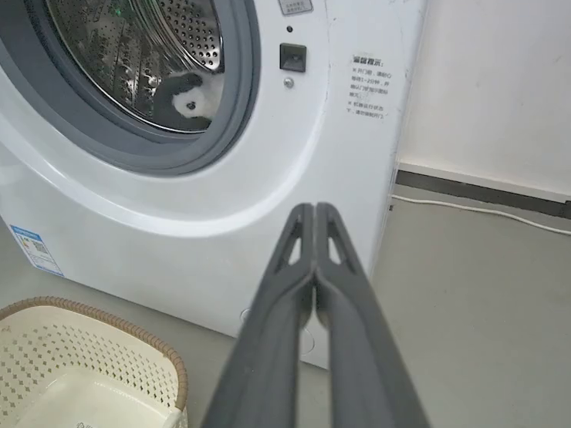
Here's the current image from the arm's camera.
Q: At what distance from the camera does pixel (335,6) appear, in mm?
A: Looks like 251mm.
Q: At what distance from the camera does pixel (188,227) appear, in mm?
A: Looks like 487mm.
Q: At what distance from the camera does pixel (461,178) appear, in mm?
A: Looks like 870mm.
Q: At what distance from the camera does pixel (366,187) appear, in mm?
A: Looks like 335mm.
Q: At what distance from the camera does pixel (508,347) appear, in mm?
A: Looks like 624mm.
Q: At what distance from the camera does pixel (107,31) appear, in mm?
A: Looks like 500mm.
